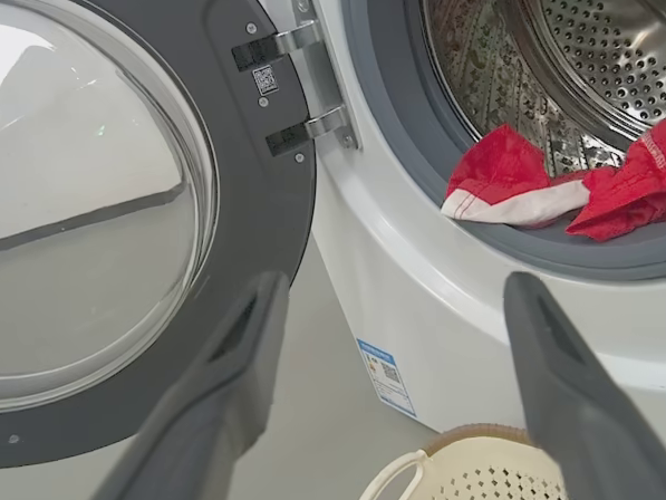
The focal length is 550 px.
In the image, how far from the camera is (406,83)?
1.388 ft

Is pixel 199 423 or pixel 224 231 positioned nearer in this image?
pixel 199 423

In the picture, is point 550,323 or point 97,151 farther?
point 97,151

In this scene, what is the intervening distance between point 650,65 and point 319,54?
1.200ft

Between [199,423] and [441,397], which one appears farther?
[441,397]

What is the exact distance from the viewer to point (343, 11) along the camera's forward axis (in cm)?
39.4

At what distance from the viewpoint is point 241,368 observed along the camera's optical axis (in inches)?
3.19

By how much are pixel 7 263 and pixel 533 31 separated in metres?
0.563

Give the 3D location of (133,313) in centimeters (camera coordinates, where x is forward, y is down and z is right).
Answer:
(44.7, 4.9, -15.5)

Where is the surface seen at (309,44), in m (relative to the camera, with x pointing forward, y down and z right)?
(0.424, -0.163, -0.018)

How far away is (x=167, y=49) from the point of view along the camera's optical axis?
0.383 m

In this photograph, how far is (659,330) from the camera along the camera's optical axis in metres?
0.338

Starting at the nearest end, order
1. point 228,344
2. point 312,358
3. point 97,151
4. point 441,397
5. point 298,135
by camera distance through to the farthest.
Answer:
point 228,344
point 97,151
point 298,135
point 441,397
point 312,358

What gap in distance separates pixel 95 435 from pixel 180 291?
13.5cm

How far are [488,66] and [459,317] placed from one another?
294mm

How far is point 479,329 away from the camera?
455 millimetres

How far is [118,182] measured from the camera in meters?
0.404

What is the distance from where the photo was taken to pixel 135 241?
0.426 metres

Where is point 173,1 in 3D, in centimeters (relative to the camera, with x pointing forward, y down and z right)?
(37.4, -17.2, -11.1)

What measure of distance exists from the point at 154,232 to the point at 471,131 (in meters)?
0.273

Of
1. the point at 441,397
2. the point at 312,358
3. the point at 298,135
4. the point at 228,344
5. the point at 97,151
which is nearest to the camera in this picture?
the point at 228,344

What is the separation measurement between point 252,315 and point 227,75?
35.0cm

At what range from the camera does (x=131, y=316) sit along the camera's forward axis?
1.470 feet
